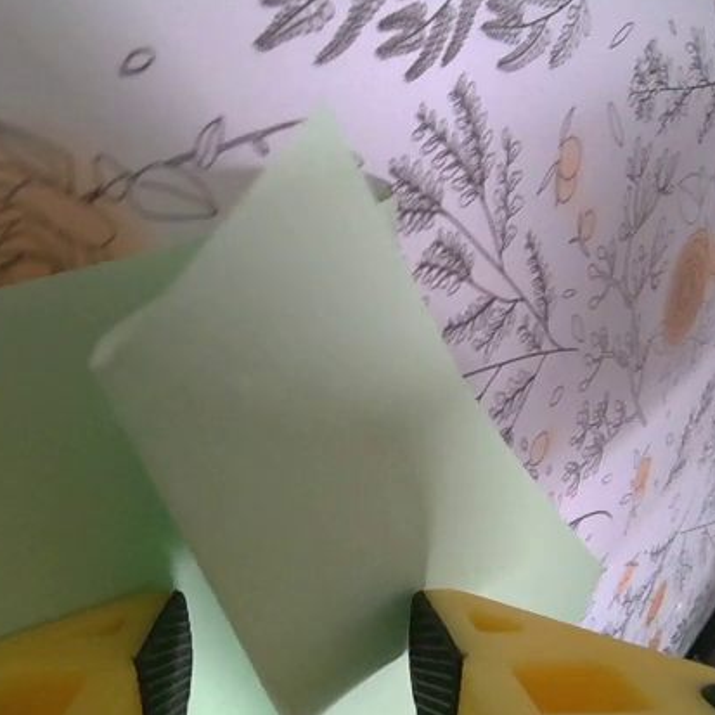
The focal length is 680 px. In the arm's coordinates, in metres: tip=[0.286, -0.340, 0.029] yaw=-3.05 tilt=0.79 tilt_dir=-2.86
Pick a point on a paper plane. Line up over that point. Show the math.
Paper plane: pixel (298, 459)
Where the gripper would land: (267, 599)
Gap right in the image ≈ 0.008 m
Gap up in the image ≈ 0.020 m
Image right, in the arm's axes = (cos(yaw), sin(yaw)) = (cos(-3.05), sin(-3.05)) = (-0.996, -0.091)
Image up, in the arm's axes = (-sin(yaw), cos(yaw)) = (0.091, -0.996)
Move = gap right · image right + gap up · image up = 0.008 · (-0.996, -0.091) + 0.020 · (0.091, -0.996) = (-0.006, -0.021) m
New position = tip + move = (0.286, -0.340) + (-0.006, -0.021) = (0.280, -0.361) m
Distance to move = √((-0.006)² + (-0.021)²) = 0.022 m
Lined up to begin with (within 0.02 m)? 0.022 ≥ 0.02, so no
